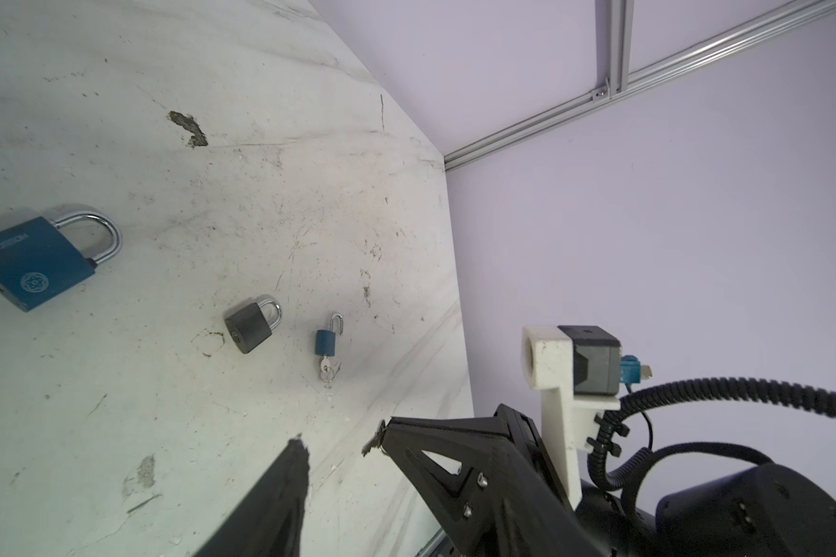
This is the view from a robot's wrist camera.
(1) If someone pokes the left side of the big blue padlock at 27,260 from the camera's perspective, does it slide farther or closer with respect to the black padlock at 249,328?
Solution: closer
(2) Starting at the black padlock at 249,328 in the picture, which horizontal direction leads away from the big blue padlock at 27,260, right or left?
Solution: right
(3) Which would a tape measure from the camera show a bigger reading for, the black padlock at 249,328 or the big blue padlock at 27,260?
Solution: the black padlock
